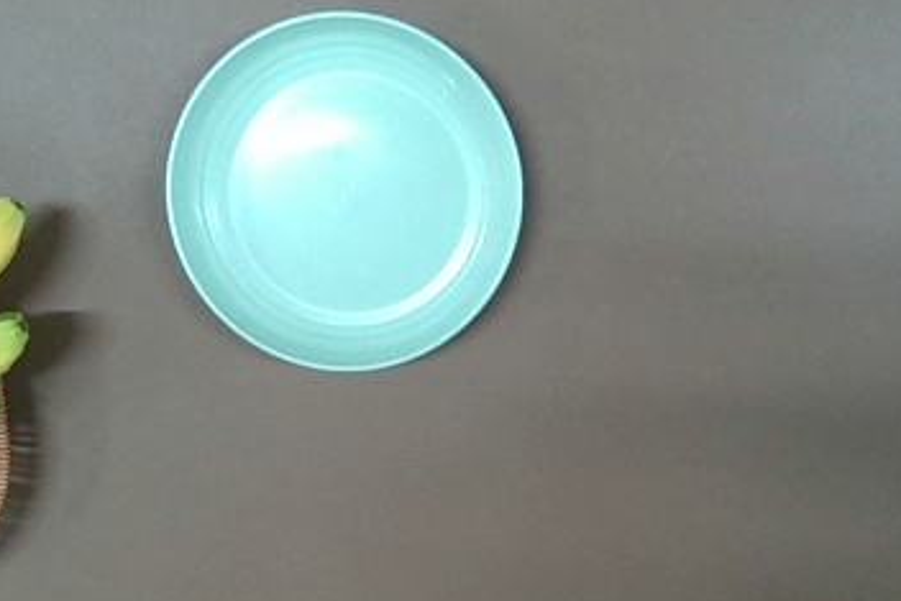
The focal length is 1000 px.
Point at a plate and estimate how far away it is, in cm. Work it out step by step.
Position in the image: (346, 193)
Opposite edges: (344, 14), (344, 369)
Apparent size = 369 − 14 = 355 px
Real size ≈ 19.7 cm
Depth = focal length × real size / apparent size = 1000 × 19.7 / 355 = 55.5 cm
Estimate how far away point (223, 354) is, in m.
0.594
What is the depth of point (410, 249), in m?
0.575
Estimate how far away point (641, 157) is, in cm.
56.8
